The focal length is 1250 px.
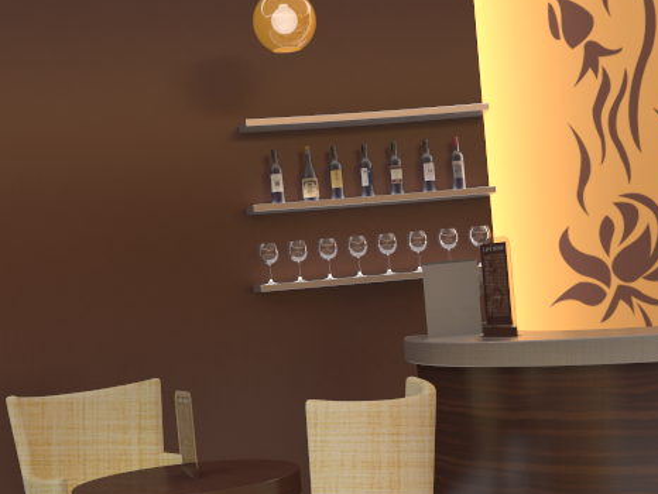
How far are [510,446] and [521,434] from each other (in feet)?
0.27

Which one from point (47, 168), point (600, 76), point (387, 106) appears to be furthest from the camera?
point (600, 76)

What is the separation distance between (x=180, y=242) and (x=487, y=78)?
7.52 feet

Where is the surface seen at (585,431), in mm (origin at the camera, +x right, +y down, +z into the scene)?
(955, 686, 4610)

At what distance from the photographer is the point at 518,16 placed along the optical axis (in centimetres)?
774

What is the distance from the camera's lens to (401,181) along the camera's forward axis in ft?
22.4

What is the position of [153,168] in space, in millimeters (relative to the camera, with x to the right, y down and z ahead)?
(-929, -411, 6700)

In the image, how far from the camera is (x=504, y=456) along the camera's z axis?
4.89m

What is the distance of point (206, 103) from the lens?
6.81 m

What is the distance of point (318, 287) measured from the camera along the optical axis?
688 cm

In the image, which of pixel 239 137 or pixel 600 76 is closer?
pixel 239 137

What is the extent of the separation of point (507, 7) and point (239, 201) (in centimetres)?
220

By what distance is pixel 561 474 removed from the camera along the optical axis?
15.4 ft

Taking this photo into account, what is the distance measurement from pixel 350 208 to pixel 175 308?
3.64 ft

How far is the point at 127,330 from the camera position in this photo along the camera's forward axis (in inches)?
260

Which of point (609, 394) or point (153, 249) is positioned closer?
point (609, 394)

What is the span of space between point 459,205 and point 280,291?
111 centimetres

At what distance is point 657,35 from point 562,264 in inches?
58.3

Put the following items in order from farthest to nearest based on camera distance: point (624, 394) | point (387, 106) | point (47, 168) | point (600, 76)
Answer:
1. point (600, 76)
2. point (387, 106)
3. point (47, 168)
4. point (624, 394)

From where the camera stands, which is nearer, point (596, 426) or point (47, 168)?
point (596, 426)

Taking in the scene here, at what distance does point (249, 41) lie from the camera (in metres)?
6.88

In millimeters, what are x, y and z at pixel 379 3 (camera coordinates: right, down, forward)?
(278, -1337, 6997)

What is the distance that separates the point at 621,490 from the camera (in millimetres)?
4531
